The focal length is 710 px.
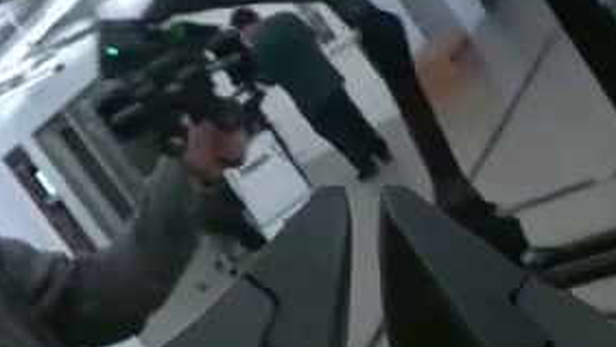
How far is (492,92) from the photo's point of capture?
4958 millimetres

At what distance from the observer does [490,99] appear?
4.89m

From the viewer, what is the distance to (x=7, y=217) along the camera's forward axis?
2.45 m

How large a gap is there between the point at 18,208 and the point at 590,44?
7.249ft

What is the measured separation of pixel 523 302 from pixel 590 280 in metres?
0.87

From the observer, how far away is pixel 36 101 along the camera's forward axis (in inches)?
206.48

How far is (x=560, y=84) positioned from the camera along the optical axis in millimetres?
4303

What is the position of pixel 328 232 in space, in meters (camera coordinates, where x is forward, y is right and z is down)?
(0.088, 0.002, 0.007)

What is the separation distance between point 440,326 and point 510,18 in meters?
5.88

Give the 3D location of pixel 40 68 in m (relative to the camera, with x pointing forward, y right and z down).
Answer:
(5.276, -2.016, -0.793)

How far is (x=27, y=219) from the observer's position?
2497 mm

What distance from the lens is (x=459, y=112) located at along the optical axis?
5012mm

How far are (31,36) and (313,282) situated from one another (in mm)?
5644

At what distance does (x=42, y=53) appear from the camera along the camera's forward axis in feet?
17.16

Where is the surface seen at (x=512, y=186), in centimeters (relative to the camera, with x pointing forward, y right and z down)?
(340.8, 96.9, 5.5)

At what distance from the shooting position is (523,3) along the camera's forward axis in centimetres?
559.0
